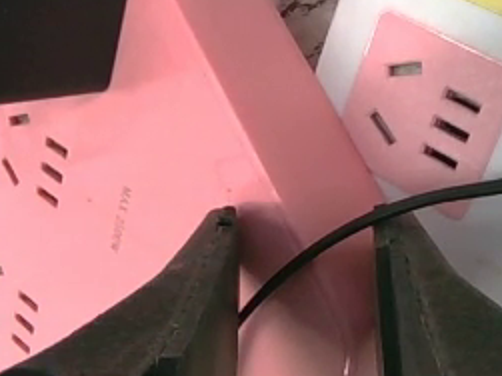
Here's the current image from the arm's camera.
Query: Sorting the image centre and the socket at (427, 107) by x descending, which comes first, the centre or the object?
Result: the object
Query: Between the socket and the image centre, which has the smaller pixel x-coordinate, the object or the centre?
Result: the centre
